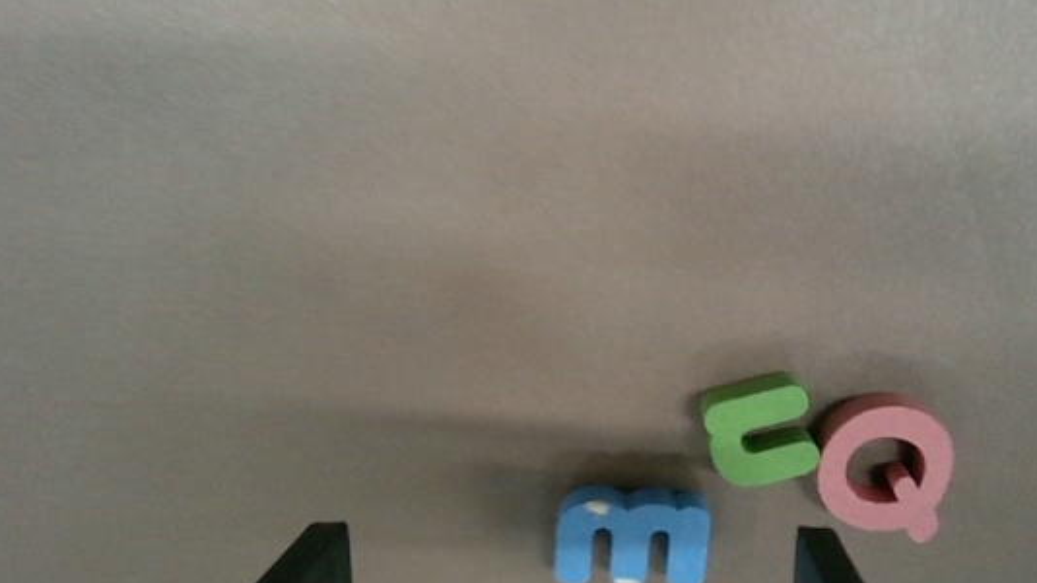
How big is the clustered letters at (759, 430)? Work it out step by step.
Real size ≈ 2.5 cm
Endpoints: (748, 380), (772, 484)
Size in pixels = √((772 - 748)² + (484 - 380)²) = 107 px
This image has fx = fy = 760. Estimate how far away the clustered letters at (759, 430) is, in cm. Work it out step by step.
Distance = focal length · real size / size in pixels = 760 · 2.5 / 107 = 17.8 cm
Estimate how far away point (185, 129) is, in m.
0.160
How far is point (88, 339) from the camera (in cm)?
17.2
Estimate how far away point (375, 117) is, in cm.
16.0
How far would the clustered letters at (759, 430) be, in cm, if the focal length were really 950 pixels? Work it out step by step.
Distance = focal length · real size / size in pixels = 950 · 2.5 / 107 = 22.2 cm
